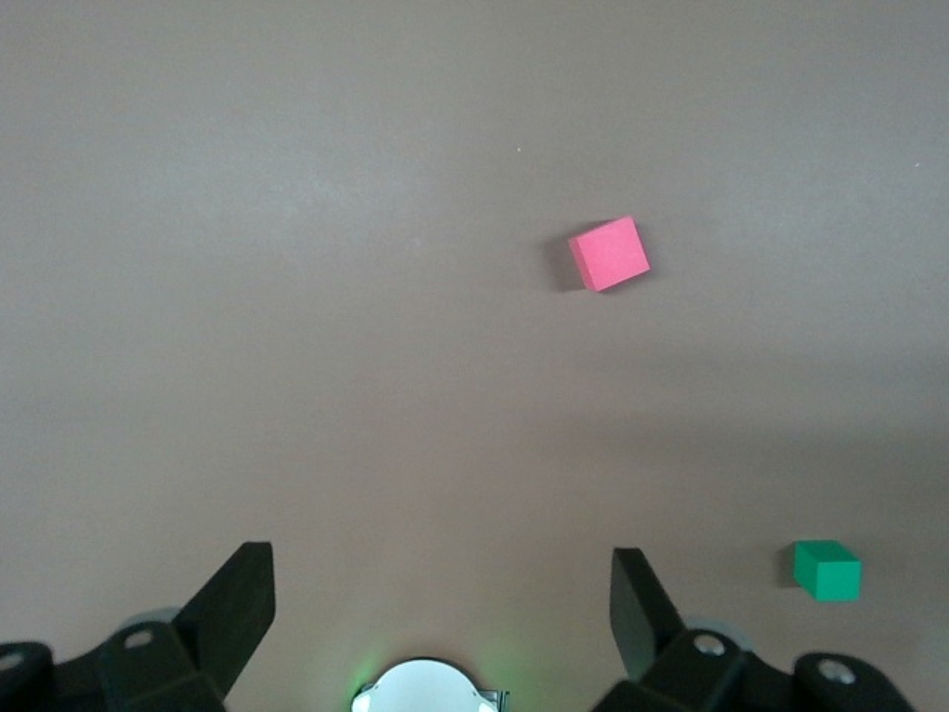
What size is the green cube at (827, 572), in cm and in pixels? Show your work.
Physical size: about 7.0 cm
Edge pixels: (827, 540), (827, 600)
Size in the image = 600 - 540 = 60 px
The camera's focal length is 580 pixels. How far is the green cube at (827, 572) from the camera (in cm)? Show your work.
Distance = focal length * physical size / size in the image = 580 * 7.0 / 60 = 67.7 cm
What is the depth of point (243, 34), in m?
0.613
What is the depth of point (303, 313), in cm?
66.7
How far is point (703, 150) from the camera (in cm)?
62.4
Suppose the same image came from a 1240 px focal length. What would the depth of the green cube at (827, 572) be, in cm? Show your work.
Distance = focal length * physical size / size in the image = 1240 * 7.0 / 60 = 144.7 cm
